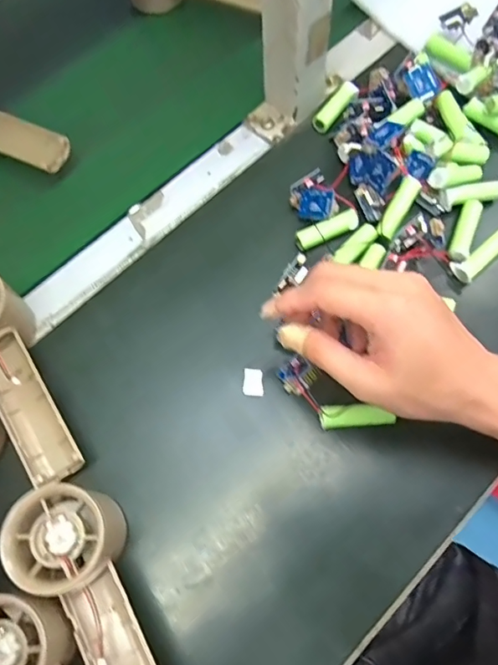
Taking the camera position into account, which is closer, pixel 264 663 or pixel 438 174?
pixel 264 663

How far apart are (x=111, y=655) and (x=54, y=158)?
36.4 cm

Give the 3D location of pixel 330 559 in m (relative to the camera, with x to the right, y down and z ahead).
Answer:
(0.059, 0.165, 0.350)

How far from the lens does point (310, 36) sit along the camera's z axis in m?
0.373

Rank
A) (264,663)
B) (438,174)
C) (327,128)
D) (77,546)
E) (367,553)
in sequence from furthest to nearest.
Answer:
(327,128)
(438,174)
(367,553)
(264,663)
(77,546)

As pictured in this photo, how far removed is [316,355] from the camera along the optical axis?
285mm

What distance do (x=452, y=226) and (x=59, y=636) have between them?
1.304 feet

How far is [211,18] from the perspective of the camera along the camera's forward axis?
56.7 centimetres

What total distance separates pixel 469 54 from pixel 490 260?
7.38 inches

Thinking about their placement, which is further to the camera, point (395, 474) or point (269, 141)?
point (269, 141)

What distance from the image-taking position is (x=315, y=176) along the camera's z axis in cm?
39.5

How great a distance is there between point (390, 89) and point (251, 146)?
132mm

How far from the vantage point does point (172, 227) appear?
407mm

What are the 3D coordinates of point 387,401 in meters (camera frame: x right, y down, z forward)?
(0.078, 0.039, 0.272)

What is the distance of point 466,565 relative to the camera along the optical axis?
0.481 metres

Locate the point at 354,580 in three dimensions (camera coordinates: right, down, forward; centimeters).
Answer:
(7.5, 17.5, 34.0)

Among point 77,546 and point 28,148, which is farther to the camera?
point 28,148

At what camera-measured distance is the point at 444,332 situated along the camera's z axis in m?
0.265

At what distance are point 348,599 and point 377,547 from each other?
4.1 cm

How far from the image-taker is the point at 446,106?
0.418 m

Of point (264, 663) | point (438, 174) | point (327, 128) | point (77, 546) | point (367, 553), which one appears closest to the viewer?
point (77, 546)

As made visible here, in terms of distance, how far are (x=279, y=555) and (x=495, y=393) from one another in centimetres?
19.0

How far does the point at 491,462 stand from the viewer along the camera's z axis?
0.334 meters
